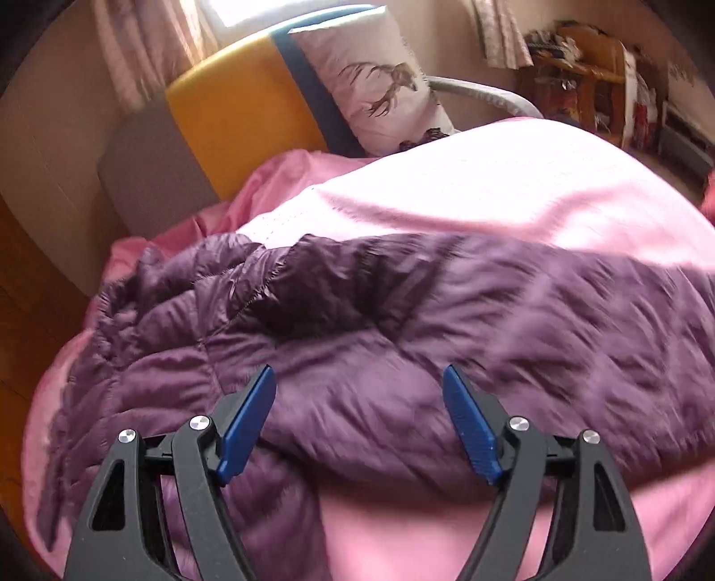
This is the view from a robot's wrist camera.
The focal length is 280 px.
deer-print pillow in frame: 1.
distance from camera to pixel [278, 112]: 739 mm.
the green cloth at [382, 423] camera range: Green cloth not found.
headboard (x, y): [241, 107]
